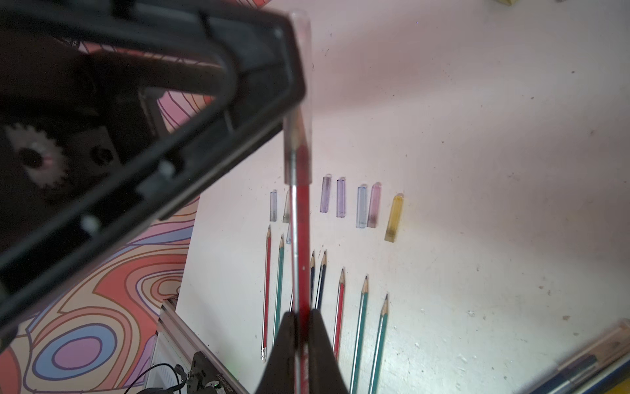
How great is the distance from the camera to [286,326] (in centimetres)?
7.9

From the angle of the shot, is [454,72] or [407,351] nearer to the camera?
[407,351]

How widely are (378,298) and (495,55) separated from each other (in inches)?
10.47

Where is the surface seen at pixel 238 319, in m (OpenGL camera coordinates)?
(-0.114, -0.195, -0.376)

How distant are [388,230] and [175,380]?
0.519 metres

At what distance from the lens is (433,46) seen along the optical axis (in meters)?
0.268

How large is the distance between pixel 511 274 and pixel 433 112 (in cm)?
16.6

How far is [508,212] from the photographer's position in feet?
0.635

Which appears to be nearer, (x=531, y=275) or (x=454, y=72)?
(x=531, y=275)

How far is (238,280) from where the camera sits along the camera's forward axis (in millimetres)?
397

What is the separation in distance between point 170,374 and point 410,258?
0.540 metres

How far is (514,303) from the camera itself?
18.0 cm

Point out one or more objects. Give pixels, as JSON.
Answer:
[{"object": "red pencil", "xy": [302, 238]}, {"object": "clear cover", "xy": [305, 60]}]

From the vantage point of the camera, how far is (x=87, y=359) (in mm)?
478

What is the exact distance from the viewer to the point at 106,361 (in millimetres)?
501

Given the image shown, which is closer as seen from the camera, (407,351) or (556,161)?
(556,161)

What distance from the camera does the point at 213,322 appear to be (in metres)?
0.415

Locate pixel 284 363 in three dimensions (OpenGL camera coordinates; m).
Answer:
(-0.006, -0.046, -0.065)
